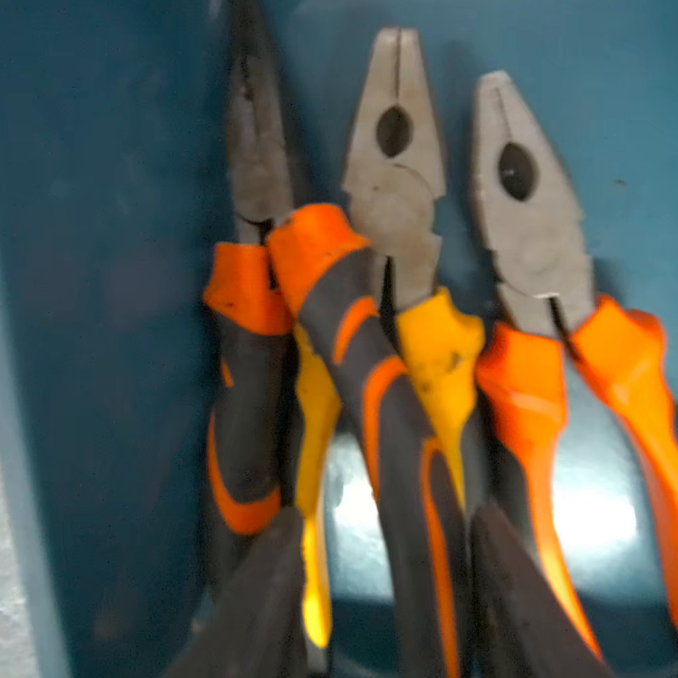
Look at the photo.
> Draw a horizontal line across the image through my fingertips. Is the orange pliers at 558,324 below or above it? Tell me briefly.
The orange pliers at 558,324 appears above the fingertips in the image.
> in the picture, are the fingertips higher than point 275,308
No.
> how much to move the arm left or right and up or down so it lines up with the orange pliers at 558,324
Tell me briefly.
Move 1.8 inches right and 1.2 inches up.
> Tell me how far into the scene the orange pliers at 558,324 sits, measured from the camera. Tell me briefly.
Approximately 4.3 inches.
